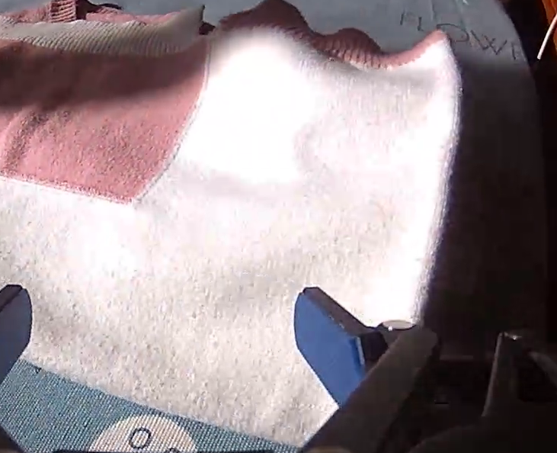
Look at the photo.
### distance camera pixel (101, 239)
27.9 centimeters.

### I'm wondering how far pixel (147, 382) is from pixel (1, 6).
43.2 centimeters.

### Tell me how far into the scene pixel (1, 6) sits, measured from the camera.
47.9 centimeters.

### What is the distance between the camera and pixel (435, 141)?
23.1 centimeters.

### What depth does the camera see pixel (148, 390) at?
22.9 centimeters.

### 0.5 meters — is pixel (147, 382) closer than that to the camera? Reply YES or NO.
YES.

